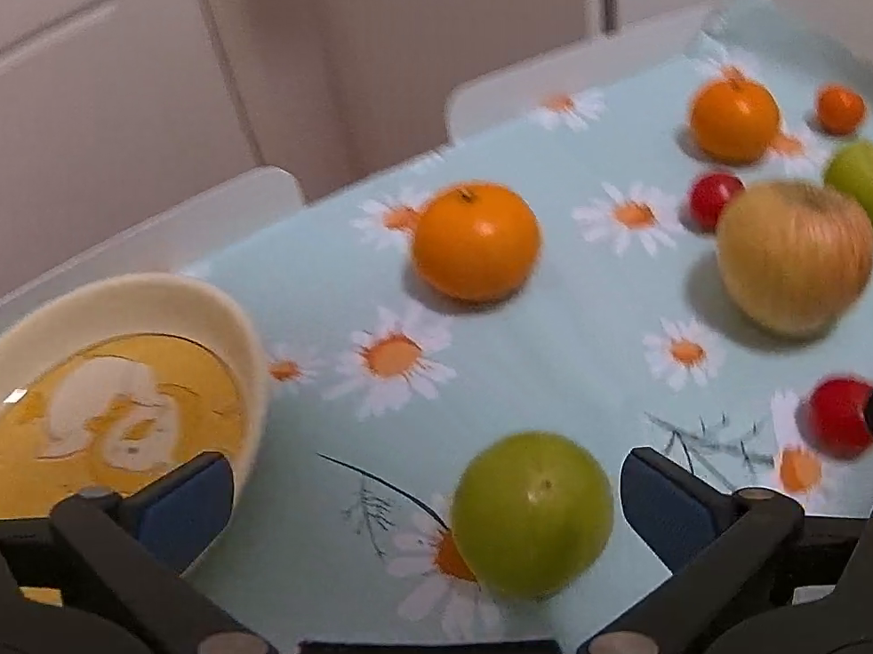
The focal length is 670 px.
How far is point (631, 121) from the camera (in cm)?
41.5
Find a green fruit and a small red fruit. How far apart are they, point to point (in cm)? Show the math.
Green fruit: at (532, 506), depth ≈ 18.5 cm
Small red fruit: at (838, 429), depth ≈ 21.5 cm
Offset in the image plane ≈ 12.6 cm
Depth offset = 21.5 − 18.5 = 3.0 cm
Total distance = √(offset in the image plane² + depth offset²) = √(12.6² + 3.0²) = 13.0 cm
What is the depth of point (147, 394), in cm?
30.1
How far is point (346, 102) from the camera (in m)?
1.266
